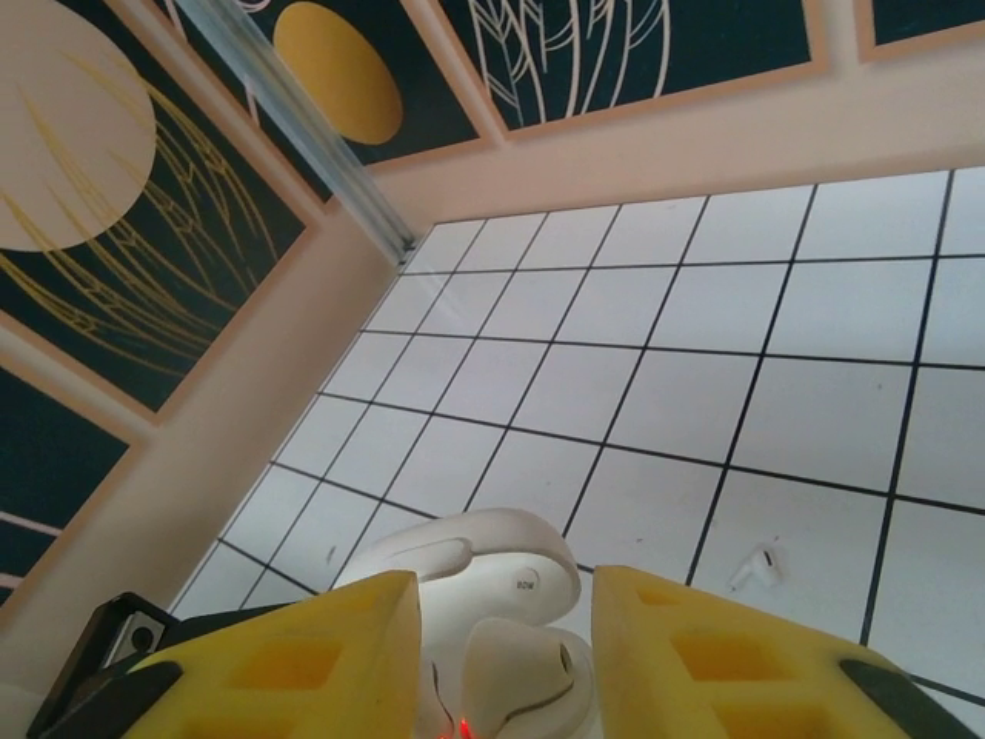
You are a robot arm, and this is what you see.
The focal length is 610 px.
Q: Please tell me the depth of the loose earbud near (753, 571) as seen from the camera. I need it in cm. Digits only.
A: 38
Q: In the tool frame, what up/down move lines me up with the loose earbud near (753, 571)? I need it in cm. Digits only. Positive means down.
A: 20
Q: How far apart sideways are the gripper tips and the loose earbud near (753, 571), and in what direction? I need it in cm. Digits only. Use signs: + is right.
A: 16
